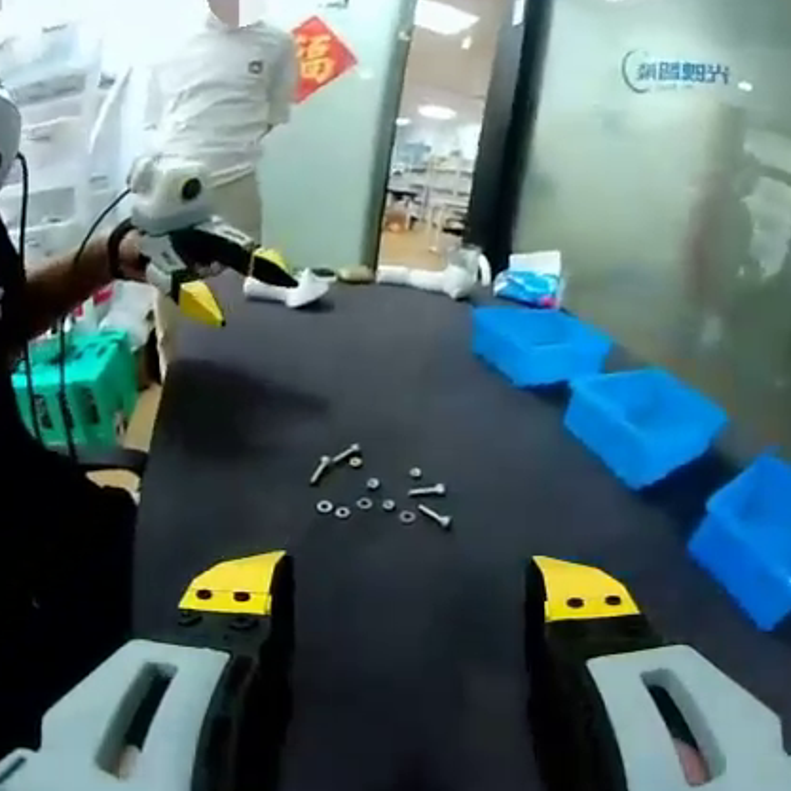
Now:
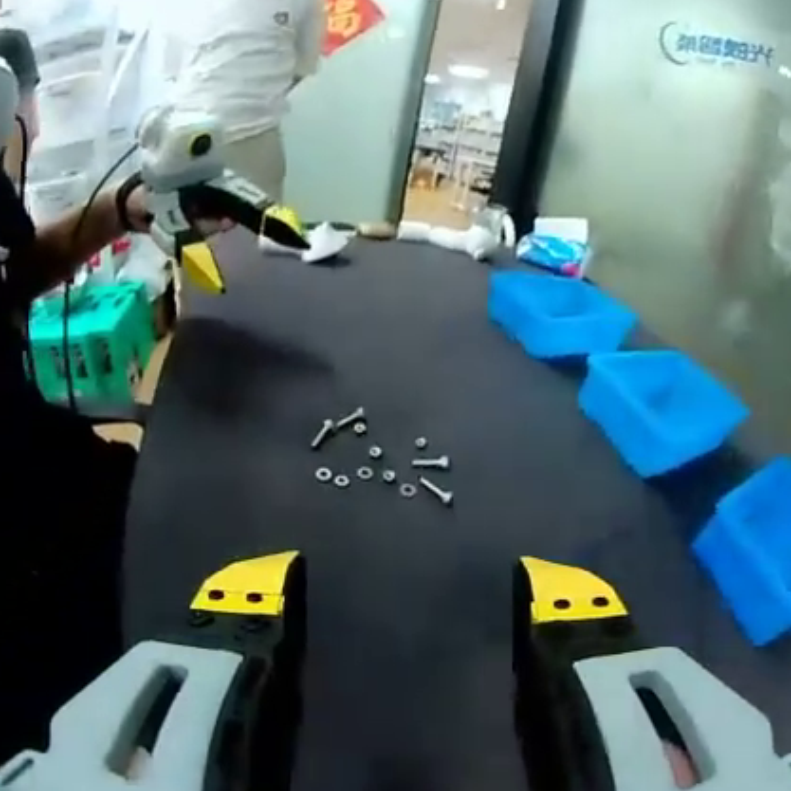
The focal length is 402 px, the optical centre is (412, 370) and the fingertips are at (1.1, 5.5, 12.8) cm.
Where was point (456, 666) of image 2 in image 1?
[466, 678]
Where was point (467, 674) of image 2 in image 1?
[473, 683]
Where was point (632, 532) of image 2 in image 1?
[628, 539]
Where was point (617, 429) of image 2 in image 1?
[604, 446]
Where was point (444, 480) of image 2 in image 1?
[441, 506]
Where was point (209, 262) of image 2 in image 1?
[208, 297]
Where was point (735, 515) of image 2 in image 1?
[727, 509]
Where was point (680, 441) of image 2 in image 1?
[666, 450]
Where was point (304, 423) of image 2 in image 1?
[302, 460]
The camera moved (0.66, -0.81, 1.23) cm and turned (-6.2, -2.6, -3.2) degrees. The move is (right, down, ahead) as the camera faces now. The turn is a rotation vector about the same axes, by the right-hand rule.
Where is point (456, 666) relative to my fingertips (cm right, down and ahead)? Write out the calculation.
In image 1: (466, 678)
Lens distortion: too large to triangulate
Estimated depth: about 15.6 cm
Right of the camera: about 2.1 cm
Down from the camera: about 14.4 cm
From the fingertips = (right, down, depth) - fingertips = (2.1, 14.4, 15.6) - (1.1, 5.5, 12.8) = (1.0, 8.9, 2.8) cm
Would closing now pinch that exact spot? no
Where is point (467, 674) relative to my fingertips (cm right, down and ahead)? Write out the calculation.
In image 1: (473, 683)
Lens distortion: too large to triangulate
Estimated depth: about 15.3 cm
Right of the camera: about 2.7 cm
Down from the camera: about 14.8 cm
From the fingertips = (right, down, depth) - fingertips = (2.7, 14.8, 15.3) - (1.1, 5.5, 12.8) = (1.6, 9.3, 2.5) cm
Would closing now pinch that exact spot? no
